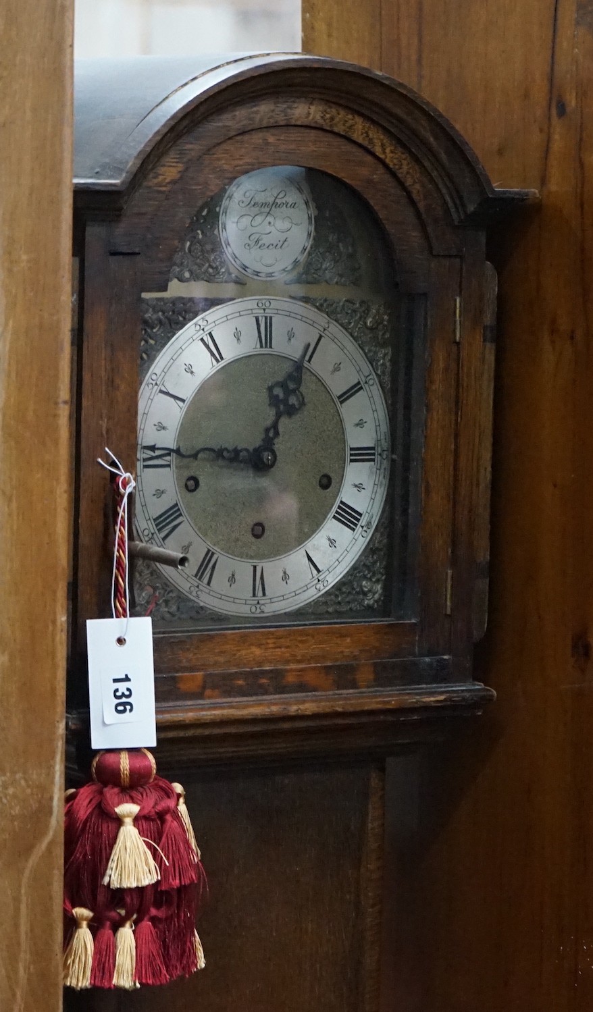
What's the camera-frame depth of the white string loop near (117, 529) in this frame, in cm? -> I'd estimate 114.4 cm.
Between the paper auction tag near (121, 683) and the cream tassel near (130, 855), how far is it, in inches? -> Around 4.0 in, point to point.
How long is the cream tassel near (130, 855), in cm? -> 5.0 cm or so.
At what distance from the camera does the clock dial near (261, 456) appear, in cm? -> Estimated at 120.6 cm.
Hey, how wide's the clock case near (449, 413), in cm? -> That'd be about 26.2 cm.
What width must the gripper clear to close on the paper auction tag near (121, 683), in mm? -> Just about 39 mm.
